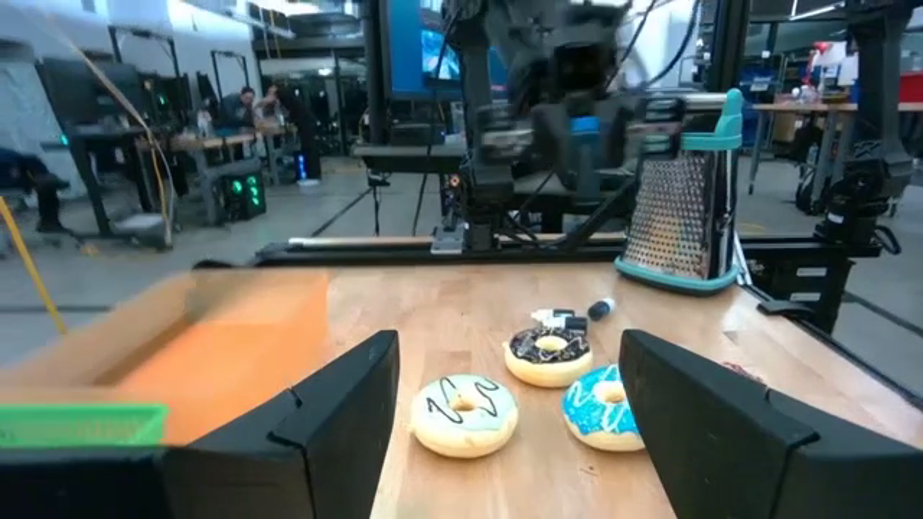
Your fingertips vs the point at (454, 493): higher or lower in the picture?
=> higher
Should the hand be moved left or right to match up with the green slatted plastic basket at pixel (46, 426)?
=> left
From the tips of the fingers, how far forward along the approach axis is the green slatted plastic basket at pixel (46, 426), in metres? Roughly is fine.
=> 0.17
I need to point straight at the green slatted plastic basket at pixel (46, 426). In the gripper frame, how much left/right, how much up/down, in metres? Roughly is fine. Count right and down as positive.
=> (-0.30, 0.16)
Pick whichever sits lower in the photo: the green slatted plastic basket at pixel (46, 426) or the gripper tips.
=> the green slatted plastic basket at pixel (46, 426)
